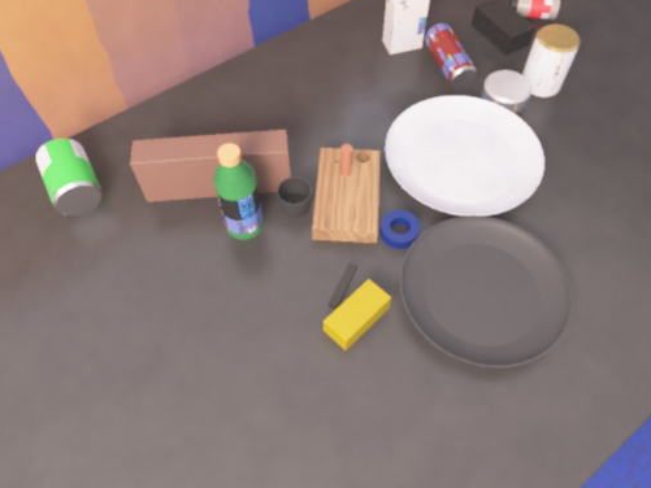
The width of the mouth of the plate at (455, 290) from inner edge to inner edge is 240 mm.
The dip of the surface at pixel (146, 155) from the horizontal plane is 1°.
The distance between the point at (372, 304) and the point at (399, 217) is 167 mm.
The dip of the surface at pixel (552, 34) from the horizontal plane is 0°.
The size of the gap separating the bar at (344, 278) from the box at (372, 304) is 10 mm.
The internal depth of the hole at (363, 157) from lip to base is 23 mm.
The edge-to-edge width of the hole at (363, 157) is 22 mm.
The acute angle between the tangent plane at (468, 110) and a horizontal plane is 23°.
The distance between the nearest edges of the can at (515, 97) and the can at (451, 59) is 19 mm.
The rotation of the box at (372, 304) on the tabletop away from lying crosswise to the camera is 45°.
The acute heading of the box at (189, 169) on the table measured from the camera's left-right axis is 5°.
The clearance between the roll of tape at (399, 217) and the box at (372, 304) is 84 mm.
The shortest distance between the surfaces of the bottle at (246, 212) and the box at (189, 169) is 29 mm.
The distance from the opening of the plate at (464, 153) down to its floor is 21 mm.
